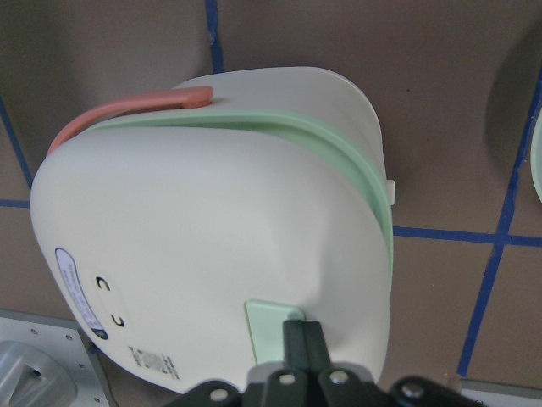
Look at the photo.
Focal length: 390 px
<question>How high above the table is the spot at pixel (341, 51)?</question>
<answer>0.0cm</answer>
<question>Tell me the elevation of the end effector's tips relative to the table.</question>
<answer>20.9cm</answer>
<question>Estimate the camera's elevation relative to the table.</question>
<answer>31.7cm</answer>
